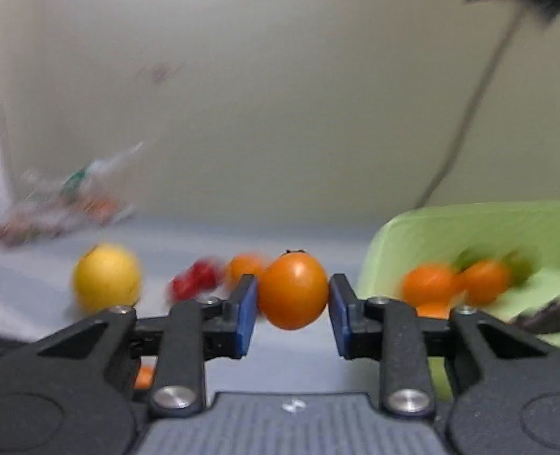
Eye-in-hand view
Let me know the depth of the spot at pixel (x=250, y=24).
409 millimeters
How far away does the spot at pixel (x=274, y=24) sit from the point where this was shot?
399 millimeters
Distance from camera to the spot at pixel (x=294, y=92): does it exceed 200 millimeters? Reply YES or NO.
YES
